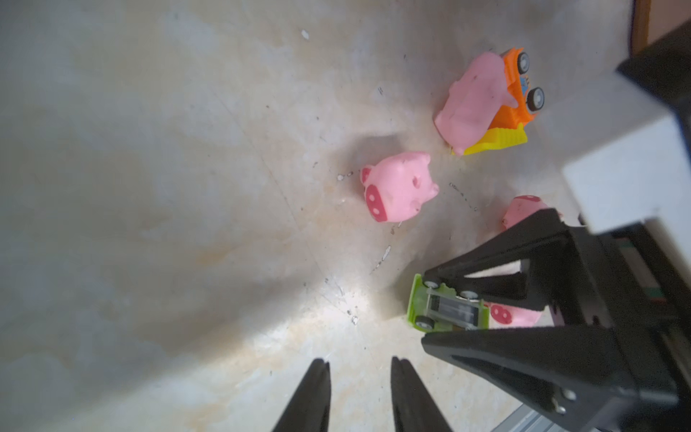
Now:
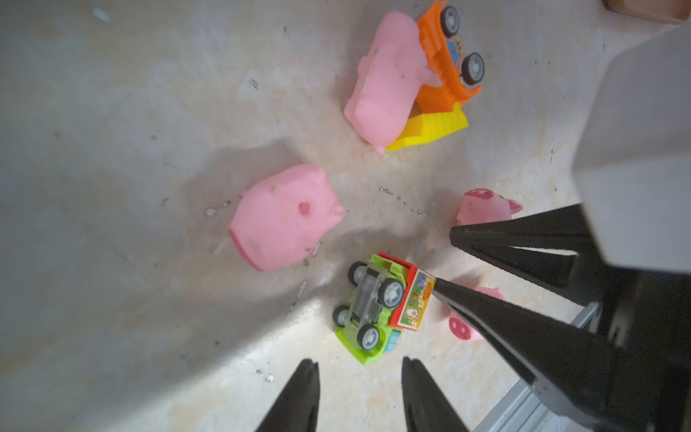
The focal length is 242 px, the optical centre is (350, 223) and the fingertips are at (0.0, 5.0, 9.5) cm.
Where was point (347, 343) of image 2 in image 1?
[408, 309]
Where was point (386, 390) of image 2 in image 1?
[433, 360]
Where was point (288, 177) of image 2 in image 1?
[408, 156]
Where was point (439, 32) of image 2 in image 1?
[515, 70]
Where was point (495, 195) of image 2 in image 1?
[542, 201]
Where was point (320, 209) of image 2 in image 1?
[424, 184]
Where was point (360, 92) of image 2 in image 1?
[458, 105]
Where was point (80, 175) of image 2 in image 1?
[274, 135]
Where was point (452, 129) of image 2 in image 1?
[516, 142]
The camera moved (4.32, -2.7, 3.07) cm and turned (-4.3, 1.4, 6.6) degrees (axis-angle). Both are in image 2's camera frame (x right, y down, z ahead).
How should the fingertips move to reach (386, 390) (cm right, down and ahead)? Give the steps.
Match in image 1: (433, 360)
Lens distortion: small
With the camera's turn undone = (433, 360) rotated by (4.3, -1.4, -6.6) degrees = (437, 326)
Disparity in y = 326 - 390 = -64 px
Pixels from centre = 326 - 223 = 103 px
Depth = (focal length × move down - pixels from centre × move ahead) / disparity = (242 × (-2.7) - 103 × 3.07) / (-64) = (-653.4 - 316.21) / (-64) = -969.61 / (-64) = 15.2 cm
Right of the camera ≈ 2.2 cm
Down from the camera ≈ 9.8 cm
Offset = (right, down, depth) - fingertips = (2.2, 9.8, 15.2) - (0.0, 5.0, 9.5) = (2.2, 4.8, 5.7) cm
Is that point where the fingertips would close? no
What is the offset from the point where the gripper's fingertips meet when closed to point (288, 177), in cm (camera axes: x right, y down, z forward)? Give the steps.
Match in image 1: (408, 156)
Lens distortion: small
With the camera's turn undone = (408, 156) rotated by (4.3, -1.4, -6.6) degrees = (394, 130)
Disparity in x = 394 - 288 = 106 px
Pixels from centre = 394 - 350 = 44 px
Depth = (focal length × move right - pixels from centre × move ahead) / disparity = (242 × 4.32 - 44 × 3.07) / 106 = (1045.44 - 135.08) / 106 = 910.36 / 106 = 8.6 cm
Right of the camera = (x - centre x) × depth / focal length = (288 - 350) × 8.6 / 242 = -2.2 cm
Down from the camera = (y - centre y) × depth / focal length = (177 - 223) × 8.6 / 242 = -1.6 cm
Offset = (right, down, depth) - fingertips = (-2.2, -1.6, 8.6) - (0.0, 5.0, 9.5) = (-2.2, -6.6, -0.9) cm
Is that point where the fingertips would close? no
